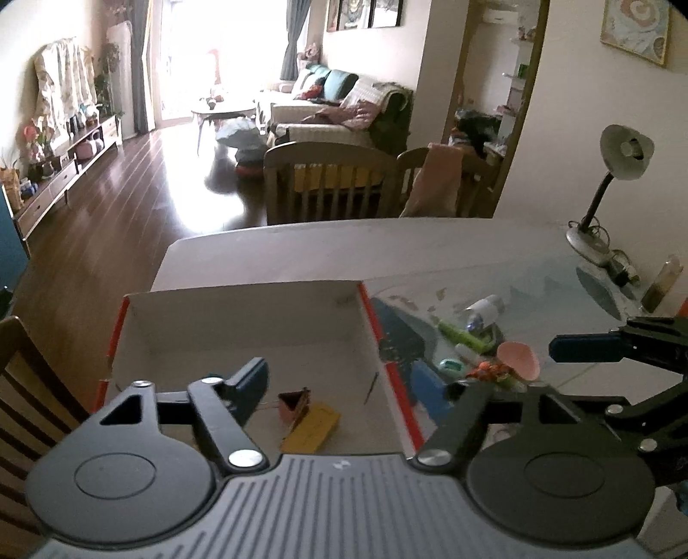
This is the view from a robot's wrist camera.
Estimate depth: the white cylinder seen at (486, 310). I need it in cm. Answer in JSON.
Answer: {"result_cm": 42.6}
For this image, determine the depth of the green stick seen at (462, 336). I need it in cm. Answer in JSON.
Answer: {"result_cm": 43.3}
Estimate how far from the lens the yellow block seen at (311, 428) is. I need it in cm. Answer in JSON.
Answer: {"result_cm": 29.9}
